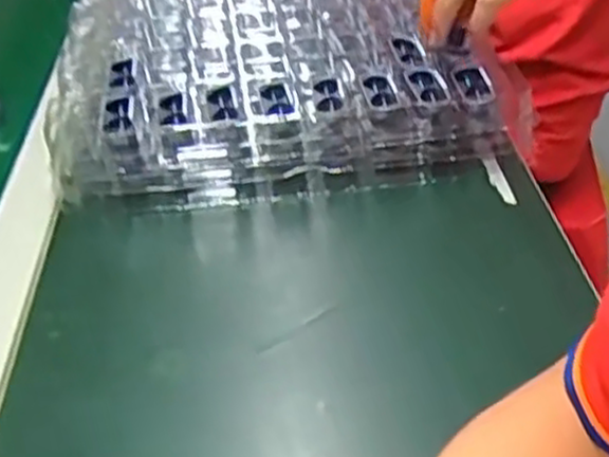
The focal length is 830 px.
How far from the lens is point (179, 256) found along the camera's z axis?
0.567 m

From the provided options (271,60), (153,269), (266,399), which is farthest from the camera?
(271,60)

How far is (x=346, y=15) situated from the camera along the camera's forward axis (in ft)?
2.607

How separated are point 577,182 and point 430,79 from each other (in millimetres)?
477

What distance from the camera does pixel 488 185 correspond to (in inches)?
24.23

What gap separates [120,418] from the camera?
1.446 feet

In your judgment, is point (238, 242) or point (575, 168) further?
point (575, 168)

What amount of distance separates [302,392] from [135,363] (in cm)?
10.1

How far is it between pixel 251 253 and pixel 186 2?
0.338 metres

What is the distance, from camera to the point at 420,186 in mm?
620

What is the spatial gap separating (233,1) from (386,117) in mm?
319

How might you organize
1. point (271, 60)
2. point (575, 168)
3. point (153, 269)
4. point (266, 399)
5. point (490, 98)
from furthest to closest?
point (575, 168) > point (271, 60) > point (490, 98) > point (153, 269) > point (266, 399)

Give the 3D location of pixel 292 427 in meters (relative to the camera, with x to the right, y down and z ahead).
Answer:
(-0.006, 0.103, 0.422)

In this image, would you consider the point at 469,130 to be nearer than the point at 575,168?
Yes

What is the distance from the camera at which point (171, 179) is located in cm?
59.7

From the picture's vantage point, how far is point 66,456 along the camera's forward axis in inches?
16.54

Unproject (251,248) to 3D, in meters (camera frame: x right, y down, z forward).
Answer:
(-0.036, 0.014, 0.579)

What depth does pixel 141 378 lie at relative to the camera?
1.534 ft

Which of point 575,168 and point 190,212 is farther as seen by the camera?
point 575,168

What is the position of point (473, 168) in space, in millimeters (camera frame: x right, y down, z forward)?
(128, -45, 624)

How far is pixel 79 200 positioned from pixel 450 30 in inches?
11.83

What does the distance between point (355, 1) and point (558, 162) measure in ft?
1.185

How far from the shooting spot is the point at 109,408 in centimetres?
44.8
